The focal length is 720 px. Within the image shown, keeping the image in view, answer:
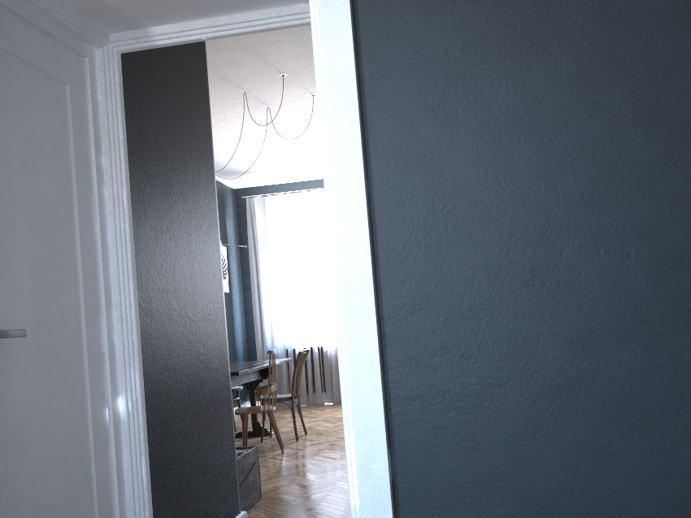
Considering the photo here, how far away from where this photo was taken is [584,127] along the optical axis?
159 cm

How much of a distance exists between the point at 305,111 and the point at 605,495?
5.60m

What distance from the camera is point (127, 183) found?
2.83 meters

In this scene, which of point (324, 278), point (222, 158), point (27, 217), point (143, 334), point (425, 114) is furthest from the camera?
point (324, 278)

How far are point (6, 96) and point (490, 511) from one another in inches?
74.5

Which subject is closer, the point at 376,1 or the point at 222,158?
the point at 376,1

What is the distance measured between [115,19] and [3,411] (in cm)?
146

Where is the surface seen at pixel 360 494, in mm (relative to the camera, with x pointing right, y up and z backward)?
(34, -528, -1595)

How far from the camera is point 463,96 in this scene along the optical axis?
1642 mm

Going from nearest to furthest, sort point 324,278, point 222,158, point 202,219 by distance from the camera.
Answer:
point 202,219 → point 222,158 → point 324,278

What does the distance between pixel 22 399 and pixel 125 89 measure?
55.1 inches

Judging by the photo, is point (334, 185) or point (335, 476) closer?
point (334, 185)

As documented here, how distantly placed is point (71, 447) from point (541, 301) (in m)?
1.70

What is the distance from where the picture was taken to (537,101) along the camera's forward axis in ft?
5.28

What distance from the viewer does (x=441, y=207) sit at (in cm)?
163

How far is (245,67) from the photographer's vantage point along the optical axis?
549 cm

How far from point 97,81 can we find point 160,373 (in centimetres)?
120

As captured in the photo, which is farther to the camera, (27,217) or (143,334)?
(143,334)

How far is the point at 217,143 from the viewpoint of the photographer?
7.62 metres

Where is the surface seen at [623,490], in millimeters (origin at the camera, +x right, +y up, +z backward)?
(599, -500, -1518)

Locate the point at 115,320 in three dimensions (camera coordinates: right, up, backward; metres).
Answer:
(-0.87, -0.23, -2.75)

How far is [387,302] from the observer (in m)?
1.64

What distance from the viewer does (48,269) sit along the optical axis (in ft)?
7.94
